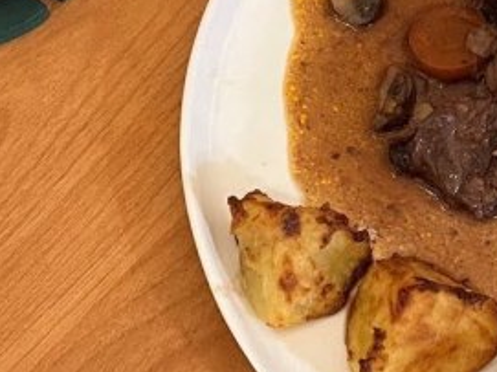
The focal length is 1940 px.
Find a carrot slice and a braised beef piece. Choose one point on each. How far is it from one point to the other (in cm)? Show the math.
Carrot slice: at (444, 41), depth ~ 65.8 cm
Braised beef piece: at (481, 149), depth ~ 62.2 cm
Difference in the image plane ~ 3.7 cm
Depth difference = 65.8 - 62.2 = 3.6 cm
Straight-line distance = sqrt(difference in the image plane**2 + depth difference**2) = sqrt(3.7**2 + 3.6**2) = 5.2 cm
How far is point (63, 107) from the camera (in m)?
0.634
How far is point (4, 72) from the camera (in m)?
0.636
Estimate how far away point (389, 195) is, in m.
0.632
